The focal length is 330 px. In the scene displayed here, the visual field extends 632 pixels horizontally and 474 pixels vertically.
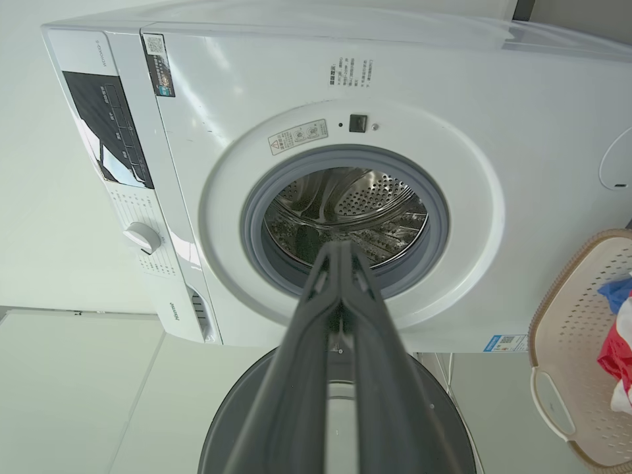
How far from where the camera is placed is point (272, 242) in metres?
0.601

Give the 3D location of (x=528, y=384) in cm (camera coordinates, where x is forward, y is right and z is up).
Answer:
(76.6, 52.7, -36.6)

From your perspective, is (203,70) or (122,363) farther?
(122,363)

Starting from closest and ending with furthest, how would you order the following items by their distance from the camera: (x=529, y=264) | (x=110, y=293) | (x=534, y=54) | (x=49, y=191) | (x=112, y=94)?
(x=534, y=54) → (x=112, y=94) → (x=529, y=264) → (x=49, y=191) → (x=110, y=293)

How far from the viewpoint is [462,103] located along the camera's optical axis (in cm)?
37.5

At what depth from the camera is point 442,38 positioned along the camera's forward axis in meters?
0.357

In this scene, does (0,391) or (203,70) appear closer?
(203,70)

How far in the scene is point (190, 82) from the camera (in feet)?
1.245

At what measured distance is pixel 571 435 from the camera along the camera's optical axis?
1.451 ft

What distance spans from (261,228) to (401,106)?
290mm

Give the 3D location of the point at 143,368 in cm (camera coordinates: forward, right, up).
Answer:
(113.4, -58.9, -44.9)

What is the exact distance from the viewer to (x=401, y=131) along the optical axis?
0.420 metres

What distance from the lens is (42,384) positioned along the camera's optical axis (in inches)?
42.12

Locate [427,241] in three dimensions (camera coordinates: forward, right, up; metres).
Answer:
(0.553, 0.192, -0.008)

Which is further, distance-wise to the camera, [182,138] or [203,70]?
[182,138]

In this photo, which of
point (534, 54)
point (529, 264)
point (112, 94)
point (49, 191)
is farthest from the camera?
point (49, 191)

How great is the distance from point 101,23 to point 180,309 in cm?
49.1

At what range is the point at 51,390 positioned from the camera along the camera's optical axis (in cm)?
104.9

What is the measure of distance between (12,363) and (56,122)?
2.888 feet

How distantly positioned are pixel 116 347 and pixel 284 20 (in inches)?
48.70

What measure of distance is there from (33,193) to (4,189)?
0.085m

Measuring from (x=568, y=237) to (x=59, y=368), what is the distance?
4.859ft

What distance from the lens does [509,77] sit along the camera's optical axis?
354 mm
